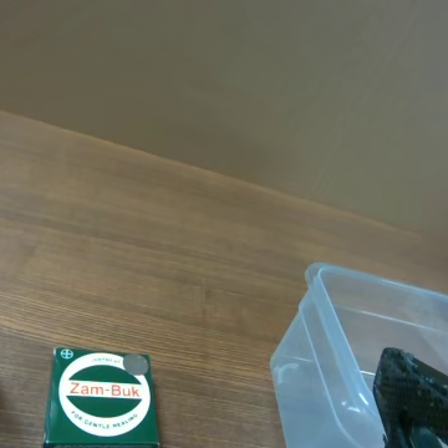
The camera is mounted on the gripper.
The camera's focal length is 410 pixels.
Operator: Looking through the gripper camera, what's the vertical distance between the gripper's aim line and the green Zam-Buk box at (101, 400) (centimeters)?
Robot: down 12.5 cm
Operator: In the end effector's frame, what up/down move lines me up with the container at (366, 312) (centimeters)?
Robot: down 13.0 cm
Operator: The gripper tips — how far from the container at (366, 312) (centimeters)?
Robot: 26.8 cm
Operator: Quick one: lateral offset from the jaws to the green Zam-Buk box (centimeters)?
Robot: left 4.9 cm
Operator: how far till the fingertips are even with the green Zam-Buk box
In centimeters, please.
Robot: 9.7 cm
